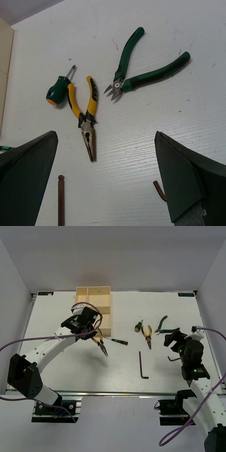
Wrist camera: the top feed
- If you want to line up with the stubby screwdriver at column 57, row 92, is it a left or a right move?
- left
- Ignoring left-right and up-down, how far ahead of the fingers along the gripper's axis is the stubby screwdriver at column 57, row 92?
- about 17.7 centimetres
